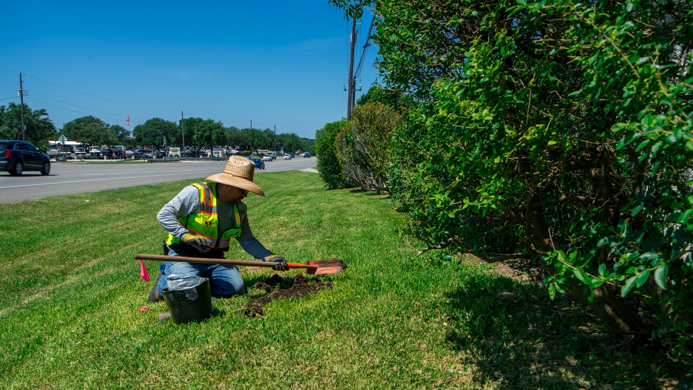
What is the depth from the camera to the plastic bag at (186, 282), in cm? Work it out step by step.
Edges: (166, 281), (207, 280)
Physical span parallel to the image plane ≈ 38.4 cm
Span in the image = √((207 − 166)² + (281 − 280)²) = 41 px
Focal length ≈ 450 px
Depth = focal length × physical span ÷ span in the image = 450 × 38.4 ÷ 41 = 421.5 cm
